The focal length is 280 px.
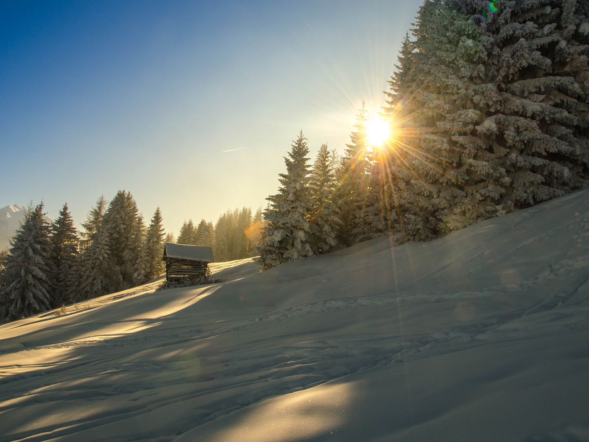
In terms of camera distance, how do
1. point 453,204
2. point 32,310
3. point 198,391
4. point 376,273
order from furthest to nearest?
point 32,310, point 453,204, point 376,273, point 198,391

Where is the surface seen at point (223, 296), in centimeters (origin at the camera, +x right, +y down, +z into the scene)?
(-275, 297, 1104)

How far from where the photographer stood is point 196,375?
3.56 metres

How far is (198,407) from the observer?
2.43 metres

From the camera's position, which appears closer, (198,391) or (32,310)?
(198,391)

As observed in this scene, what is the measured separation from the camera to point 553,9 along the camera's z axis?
12187 mm

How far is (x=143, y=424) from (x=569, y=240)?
29.8ft

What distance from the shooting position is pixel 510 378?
205 centimetres

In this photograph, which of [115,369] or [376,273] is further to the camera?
[376,273]

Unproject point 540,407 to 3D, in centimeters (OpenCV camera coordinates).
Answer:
(153, 116, 168)

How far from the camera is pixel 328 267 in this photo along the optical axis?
47.9ft

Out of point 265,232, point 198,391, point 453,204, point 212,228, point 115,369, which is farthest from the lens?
point 212,228

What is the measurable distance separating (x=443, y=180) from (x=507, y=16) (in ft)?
24.2

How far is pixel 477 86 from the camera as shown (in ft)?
38.0

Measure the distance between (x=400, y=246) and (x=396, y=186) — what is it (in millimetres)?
4243

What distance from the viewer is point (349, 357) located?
11.3 ft

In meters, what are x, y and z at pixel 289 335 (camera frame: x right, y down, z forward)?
(-0.08, 2.07, 5.06)

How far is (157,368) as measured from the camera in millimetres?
4111

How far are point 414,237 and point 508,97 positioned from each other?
7132 mm

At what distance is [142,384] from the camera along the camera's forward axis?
3440mm

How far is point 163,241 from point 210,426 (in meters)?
48.2

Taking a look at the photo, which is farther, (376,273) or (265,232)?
(265,232)

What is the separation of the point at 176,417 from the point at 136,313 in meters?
9.53
